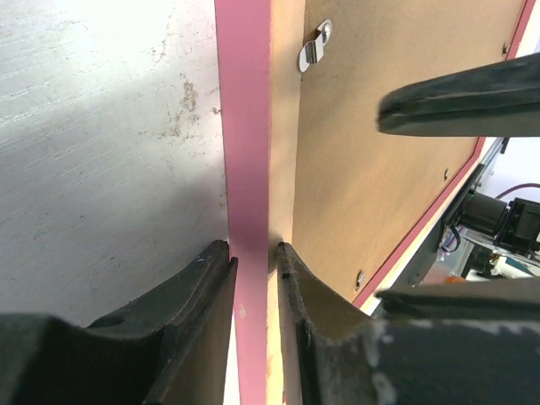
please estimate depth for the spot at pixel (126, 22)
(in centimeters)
approximately 8.9 cm
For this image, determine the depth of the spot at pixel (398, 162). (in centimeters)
approximately 26.5 cm
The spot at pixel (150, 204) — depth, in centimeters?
approximately 11.6 cm
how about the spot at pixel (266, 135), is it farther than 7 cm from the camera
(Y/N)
Y
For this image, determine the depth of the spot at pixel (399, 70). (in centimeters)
approximately 20.7 cm
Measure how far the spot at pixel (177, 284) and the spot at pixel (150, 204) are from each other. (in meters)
approximately 0.030 m
